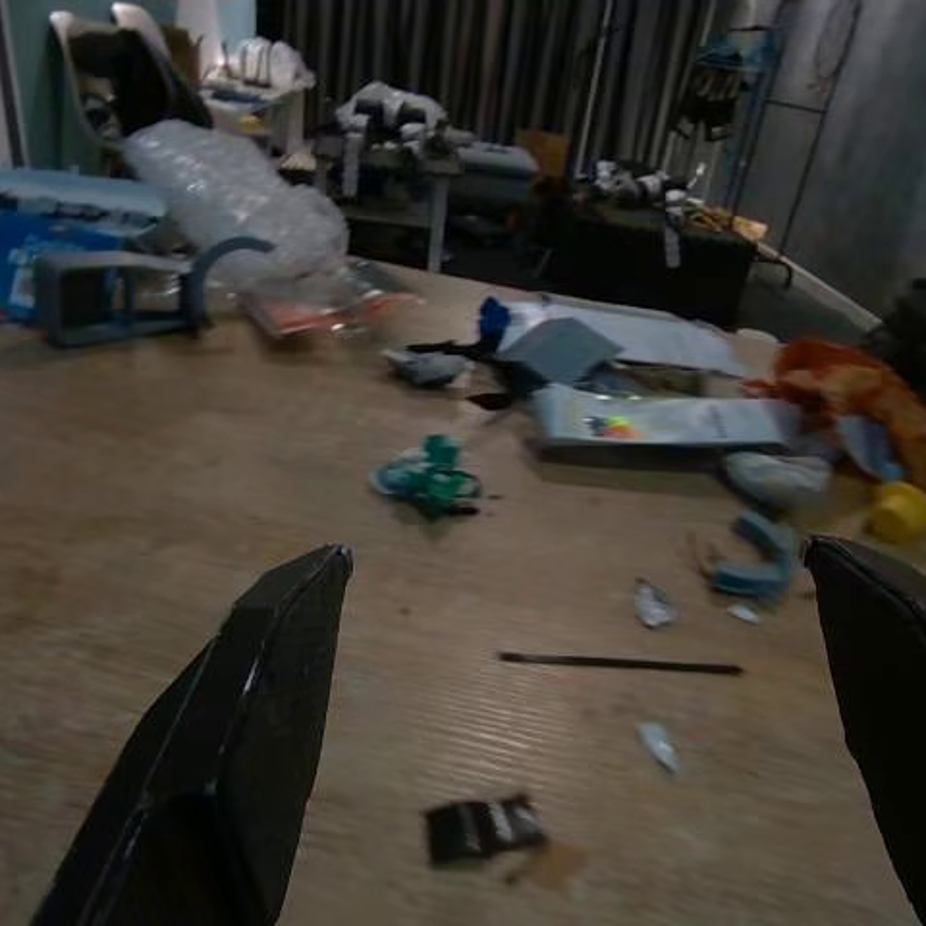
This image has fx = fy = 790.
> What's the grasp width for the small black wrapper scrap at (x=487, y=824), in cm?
1.7 cm.
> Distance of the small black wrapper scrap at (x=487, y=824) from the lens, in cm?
23.6 cm.
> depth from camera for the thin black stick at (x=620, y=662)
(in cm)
30.7 cm.
